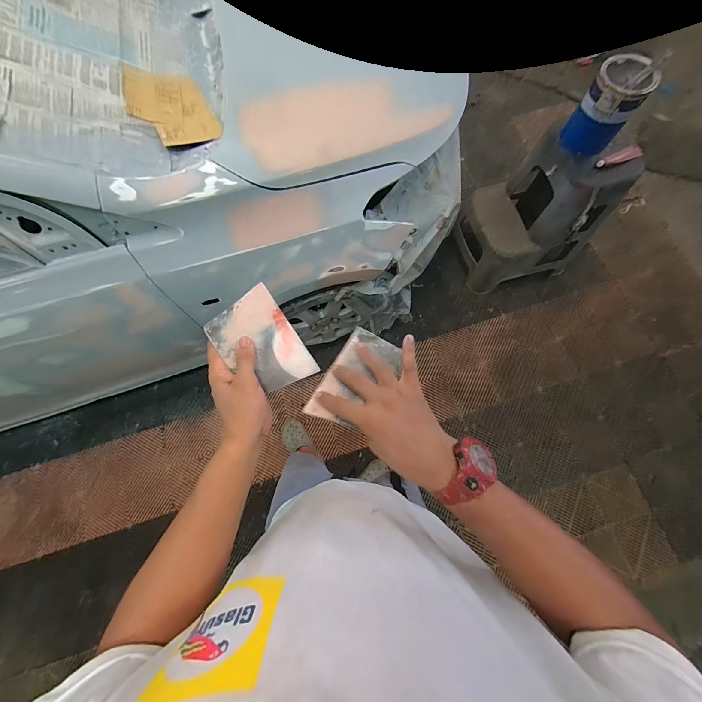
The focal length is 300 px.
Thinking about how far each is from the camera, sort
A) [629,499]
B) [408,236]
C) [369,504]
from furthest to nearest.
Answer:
[629,499]
[408,236]
[369,504]

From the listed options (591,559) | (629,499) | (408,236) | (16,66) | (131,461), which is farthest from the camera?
(131,461)

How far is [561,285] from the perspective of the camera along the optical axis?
1582 millimetres

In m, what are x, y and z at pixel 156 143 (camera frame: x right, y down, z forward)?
(-0.444, -0.473, 0.693)

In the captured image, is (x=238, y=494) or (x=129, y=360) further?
(x=129, y=360)

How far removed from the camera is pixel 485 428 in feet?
4.698

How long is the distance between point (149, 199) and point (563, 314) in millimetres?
1795

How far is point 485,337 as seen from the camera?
1.560 meters

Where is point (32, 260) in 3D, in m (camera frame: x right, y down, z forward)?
(-0.705, -0.201, 0.672)

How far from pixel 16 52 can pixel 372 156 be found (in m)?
0.750

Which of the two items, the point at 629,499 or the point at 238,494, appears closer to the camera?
the point at 238,494

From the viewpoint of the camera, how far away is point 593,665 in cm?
24.7

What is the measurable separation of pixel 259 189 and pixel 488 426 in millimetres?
1348

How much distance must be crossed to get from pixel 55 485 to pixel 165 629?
170.5 cm

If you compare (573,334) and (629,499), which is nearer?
(629,499)

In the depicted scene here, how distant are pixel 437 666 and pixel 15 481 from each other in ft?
6.933

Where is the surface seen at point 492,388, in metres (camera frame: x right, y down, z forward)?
(0.701, 0.184, 1.501)

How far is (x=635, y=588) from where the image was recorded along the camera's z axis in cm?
121.9

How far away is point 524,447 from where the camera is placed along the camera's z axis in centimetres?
138.5

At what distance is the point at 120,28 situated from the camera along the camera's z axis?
2.428 ft

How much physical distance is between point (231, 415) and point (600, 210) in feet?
5.059

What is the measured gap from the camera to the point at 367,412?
34.0 centimetres

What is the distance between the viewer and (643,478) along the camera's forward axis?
4.211ft
